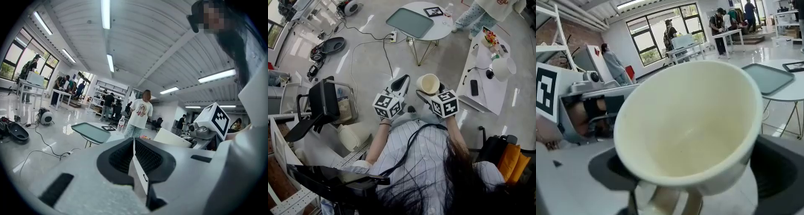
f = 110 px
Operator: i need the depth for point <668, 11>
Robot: 3.89 m
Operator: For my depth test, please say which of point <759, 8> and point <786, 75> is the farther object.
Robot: point <759, 8>
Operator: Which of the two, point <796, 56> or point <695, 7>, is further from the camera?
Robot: point <695, 7>
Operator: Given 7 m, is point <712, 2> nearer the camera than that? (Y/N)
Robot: Y
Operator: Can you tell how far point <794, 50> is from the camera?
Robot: 1.42 m
